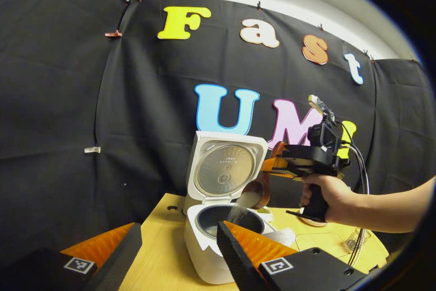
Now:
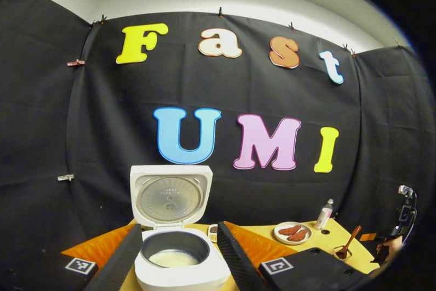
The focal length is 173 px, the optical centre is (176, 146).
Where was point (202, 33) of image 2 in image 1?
[243, 22]
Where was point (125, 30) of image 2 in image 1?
[167, 9]
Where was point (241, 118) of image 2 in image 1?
[277, 102]
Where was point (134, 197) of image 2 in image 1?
[194, 164]
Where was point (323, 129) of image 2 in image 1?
[344, 122]
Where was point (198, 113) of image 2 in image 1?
[238, 93]
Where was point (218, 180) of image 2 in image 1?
hidden
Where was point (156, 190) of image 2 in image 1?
[217, 158]
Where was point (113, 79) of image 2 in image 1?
[153, 53]
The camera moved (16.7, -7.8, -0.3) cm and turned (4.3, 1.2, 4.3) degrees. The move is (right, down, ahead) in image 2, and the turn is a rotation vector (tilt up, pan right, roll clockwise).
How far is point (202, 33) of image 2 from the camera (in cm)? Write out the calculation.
Match in image 1: (243, 22)
Lens distortion: too large to triangulate
Estimated depth ≈ 76.7 cm
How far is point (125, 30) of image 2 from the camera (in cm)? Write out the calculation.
Match in image 1: (167, 9)
Lens distortion: too large to triangulate
Estimated depth ≈ 80.5 cm
